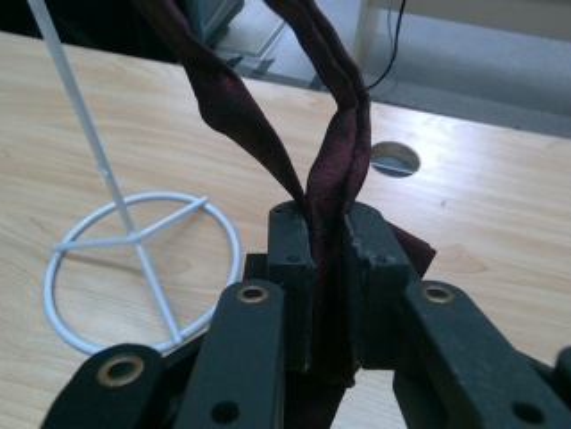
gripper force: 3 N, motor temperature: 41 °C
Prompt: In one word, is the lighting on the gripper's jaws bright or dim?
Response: Dim

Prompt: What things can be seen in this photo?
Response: A gripper holding a strip of fabric, a wire stand and a desk with a hole in it.

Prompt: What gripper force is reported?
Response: 3 N

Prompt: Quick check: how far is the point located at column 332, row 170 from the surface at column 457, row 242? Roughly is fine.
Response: 9 inches

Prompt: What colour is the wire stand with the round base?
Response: White or pale blue

